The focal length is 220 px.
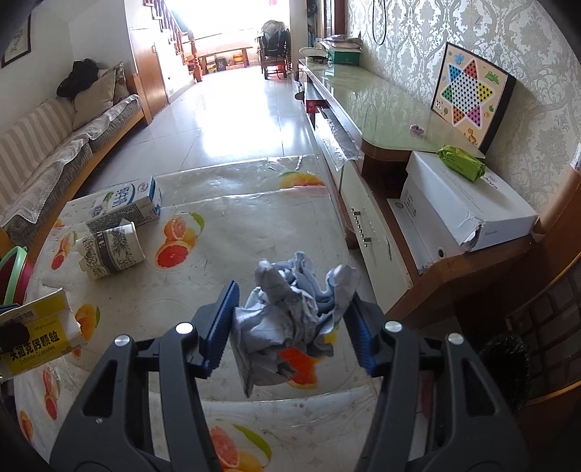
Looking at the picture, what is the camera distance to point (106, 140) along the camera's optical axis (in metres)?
1.14

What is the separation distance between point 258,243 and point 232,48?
4752 millimetres

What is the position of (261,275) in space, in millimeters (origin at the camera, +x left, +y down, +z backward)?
(11, 20, -91)

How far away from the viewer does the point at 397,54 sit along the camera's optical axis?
29.69 inches

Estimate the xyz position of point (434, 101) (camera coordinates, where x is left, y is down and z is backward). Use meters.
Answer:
(-0.531, -0.460, -0.592)

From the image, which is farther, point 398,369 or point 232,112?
point 232,112

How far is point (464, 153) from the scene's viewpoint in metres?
0.37

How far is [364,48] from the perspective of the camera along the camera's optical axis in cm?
104.2

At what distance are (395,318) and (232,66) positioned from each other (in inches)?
190.52

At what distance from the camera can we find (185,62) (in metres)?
2.47

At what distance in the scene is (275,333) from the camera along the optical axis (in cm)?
8.4

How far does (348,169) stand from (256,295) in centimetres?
60.2

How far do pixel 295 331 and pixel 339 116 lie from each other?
2.207ft

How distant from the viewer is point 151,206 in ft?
0.77

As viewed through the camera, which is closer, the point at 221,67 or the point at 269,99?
the point at 269,99

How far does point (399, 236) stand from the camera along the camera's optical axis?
0.44 m

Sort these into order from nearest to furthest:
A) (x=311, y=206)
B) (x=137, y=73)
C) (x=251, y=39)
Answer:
1. (x=311, y=206)
2. (x=137, y=73)
3. (x=251, y=39)

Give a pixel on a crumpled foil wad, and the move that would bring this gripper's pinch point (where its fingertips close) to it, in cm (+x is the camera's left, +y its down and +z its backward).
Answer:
(287,327), offset (0.2, 0.6, 4.2)
